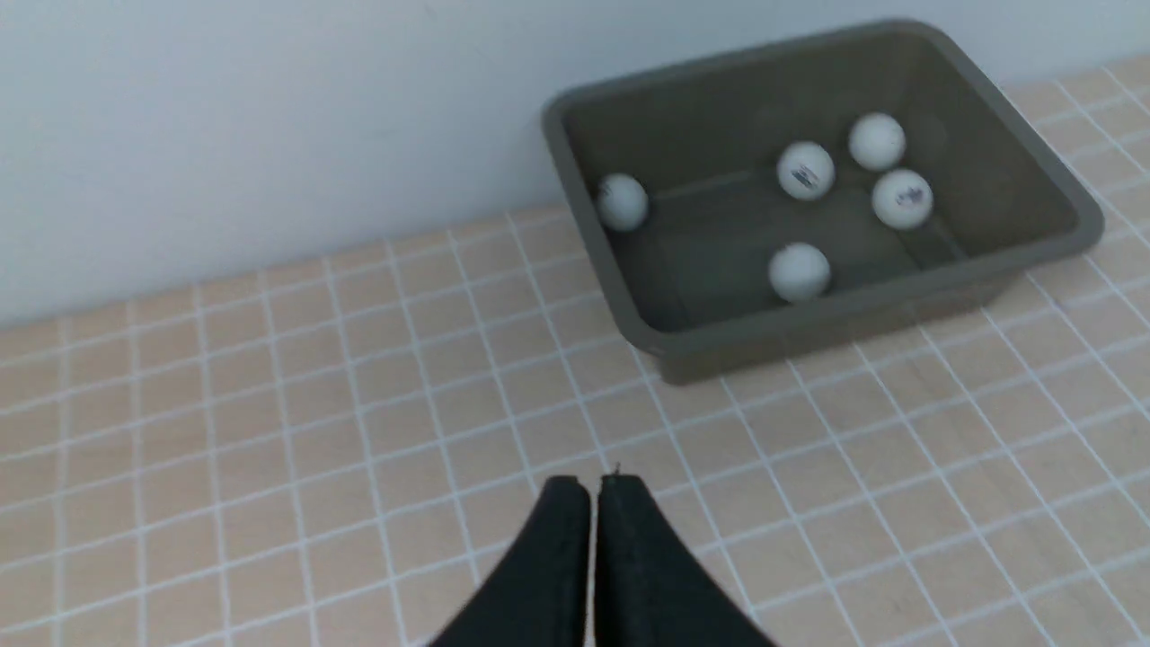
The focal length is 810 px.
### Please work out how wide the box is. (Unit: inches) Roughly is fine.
12 in

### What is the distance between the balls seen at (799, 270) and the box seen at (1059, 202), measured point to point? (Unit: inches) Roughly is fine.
6 in

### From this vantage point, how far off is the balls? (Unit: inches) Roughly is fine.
21 in

